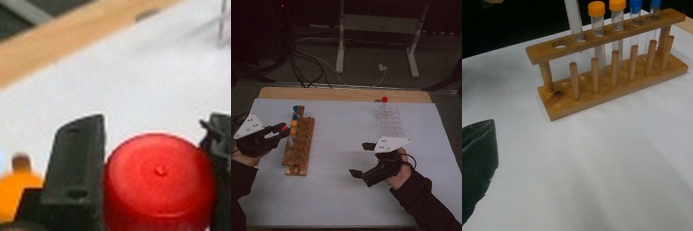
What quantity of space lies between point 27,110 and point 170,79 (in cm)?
12.4

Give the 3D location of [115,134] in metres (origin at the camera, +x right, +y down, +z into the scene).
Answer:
(0.000, 0.015, 0.391)

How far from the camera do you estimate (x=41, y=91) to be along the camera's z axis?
0.437 meters

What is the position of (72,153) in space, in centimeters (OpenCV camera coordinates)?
(-0.8, 0.7, 9.1)

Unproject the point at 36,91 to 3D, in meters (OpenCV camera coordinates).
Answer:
(-0.066, -0.020, 0.437)

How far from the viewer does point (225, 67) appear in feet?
1.501

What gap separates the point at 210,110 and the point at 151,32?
133 millimetres

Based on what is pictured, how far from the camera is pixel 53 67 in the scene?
18.32 inches

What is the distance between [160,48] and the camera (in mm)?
487

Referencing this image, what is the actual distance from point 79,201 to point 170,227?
0.64 inches

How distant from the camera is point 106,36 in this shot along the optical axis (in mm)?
506

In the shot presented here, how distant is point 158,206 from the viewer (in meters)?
0.082

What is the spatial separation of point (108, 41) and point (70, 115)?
11.8cm

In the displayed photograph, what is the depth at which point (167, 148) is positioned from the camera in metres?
0.092

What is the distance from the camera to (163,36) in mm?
503

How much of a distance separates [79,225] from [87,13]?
20.96 inches

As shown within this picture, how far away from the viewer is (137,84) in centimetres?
44.2
